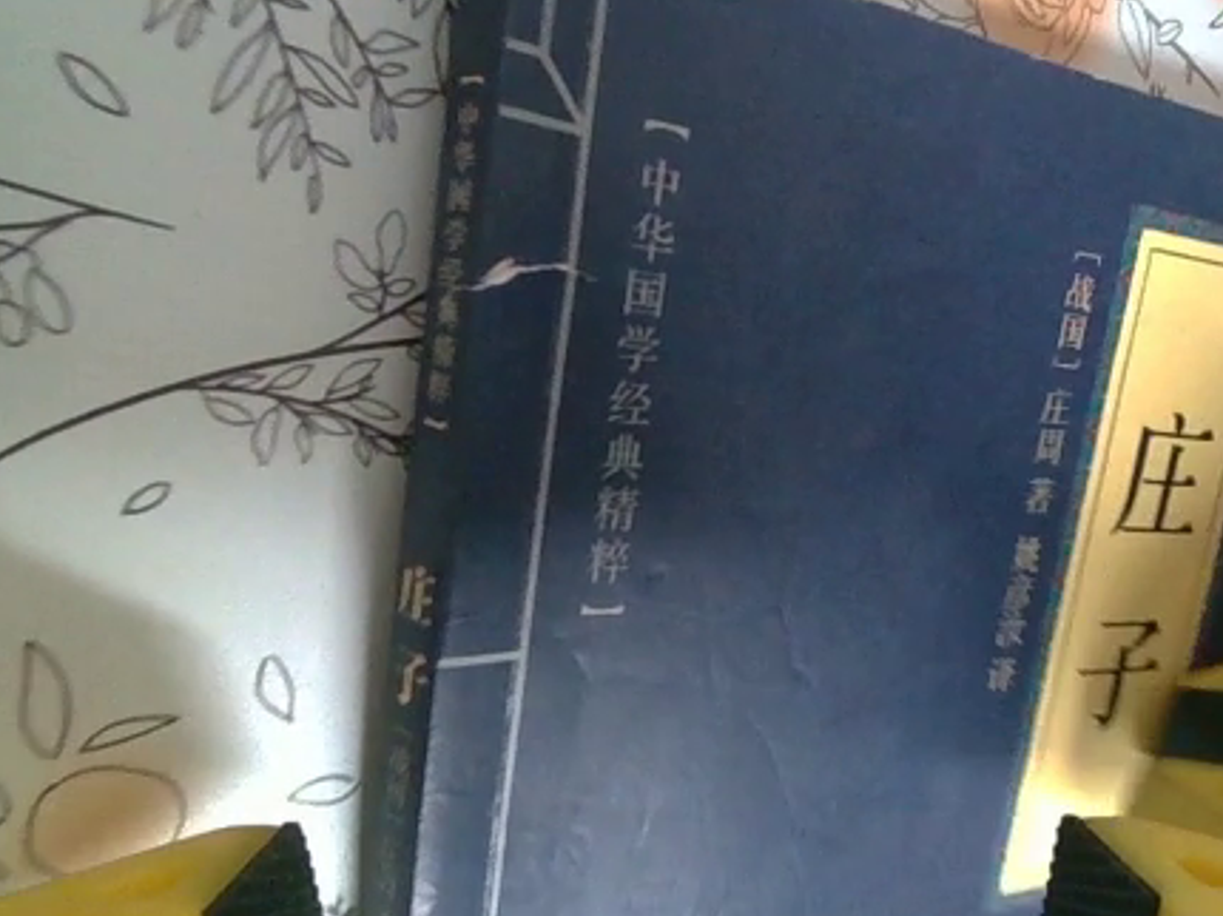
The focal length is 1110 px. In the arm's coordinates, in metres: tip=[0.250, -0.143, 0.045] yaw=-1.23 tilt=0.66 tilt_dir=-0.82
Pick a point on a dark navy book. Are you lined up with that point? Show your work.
Dark navy book: pixel (877, 357)
Where the gripper would land, going straight down: (565, 779)
Error right in the picture ≈ 0.038 m
Error up in the picture ≈ 0.039 m
Picture right, in the arm's axes = (cos(yaw), sin(yaw)) = (cos(-1.23), sin(-1.23)) = (0.334, -0.942)
Picture up, in the arm's axes = (-sin(yaw), cos(yaw)) = (0.942, 0.334)
Move = error right × picture right + error up × picture up = 0.038 × (0.334, -0.942) + 0.039 × (0.942, 0.334) = (0.049, -0.023) m
Target = tip + move = (0.250, -0.143) + (0.049, -0.023) = (0.299, -0.166) m
Distance to move = √(0.049² + (-0.023)²) = 0.054 m
Lined up (within 0.02 m)? 0.054 ≥ 0.02, so no
